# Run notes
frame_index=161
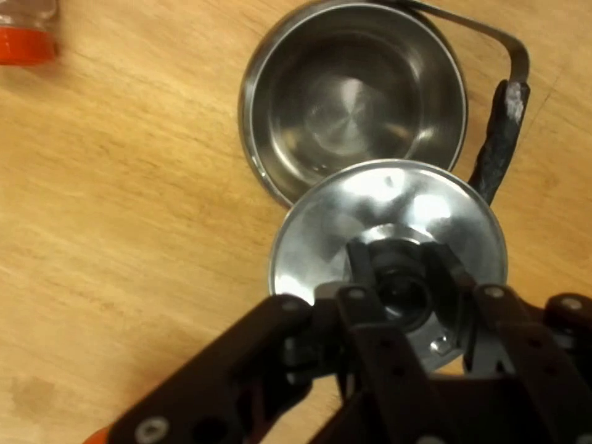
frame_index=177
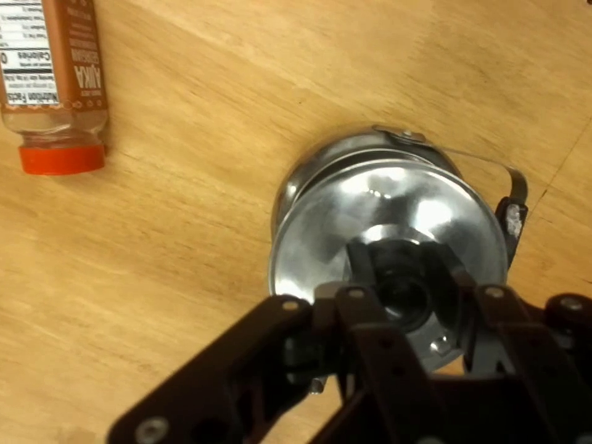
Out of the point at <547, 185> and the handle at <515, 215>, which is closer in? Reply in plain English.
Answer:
The handle at <515, 215> is closer to the camera.
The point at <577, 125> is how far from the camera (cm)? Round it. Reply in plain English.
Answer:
Maybe 27cm.
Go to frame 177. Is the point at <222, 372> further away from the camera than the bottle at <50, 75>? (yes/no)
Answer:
No
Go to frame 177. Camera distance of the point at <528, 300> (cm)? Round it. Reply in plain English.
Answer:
Somewhere near 31cm.
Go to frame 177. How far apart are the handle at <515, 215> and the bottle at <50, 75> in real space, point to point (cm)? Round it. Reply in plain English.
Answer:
approx 25cm
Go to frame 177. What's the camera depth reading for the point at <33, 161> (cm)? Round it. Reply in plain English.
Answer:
Close to 26cm.
